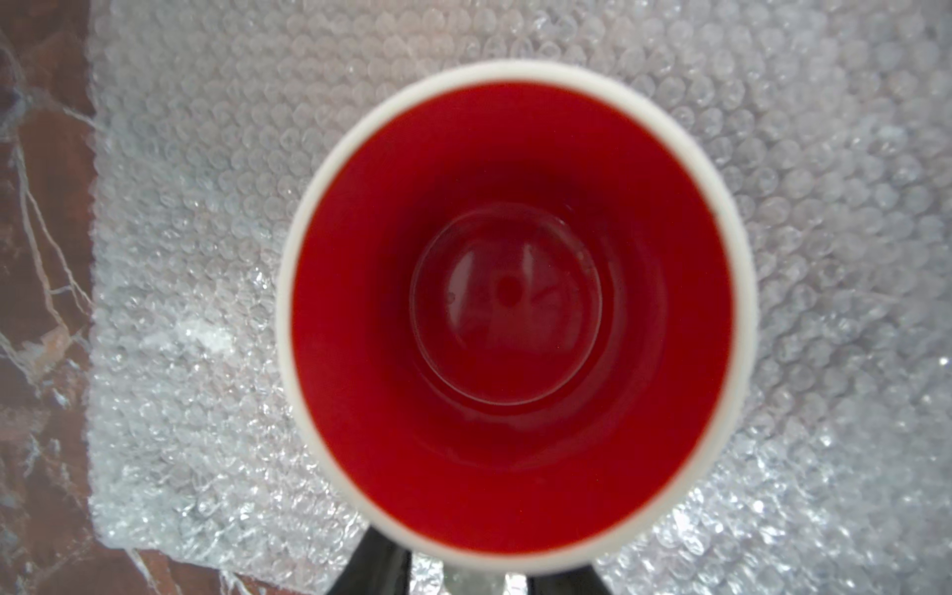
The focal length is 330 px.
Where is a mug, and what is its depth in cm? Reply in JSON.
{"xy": [517, 294], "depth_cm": 13.2}
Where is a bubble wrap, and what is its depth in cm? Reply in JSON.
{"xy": [808, 89], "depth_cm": 12.3}
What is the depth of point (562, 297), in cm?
12.9
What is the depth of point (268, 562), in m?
0.158
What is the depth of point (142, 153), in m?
0.159
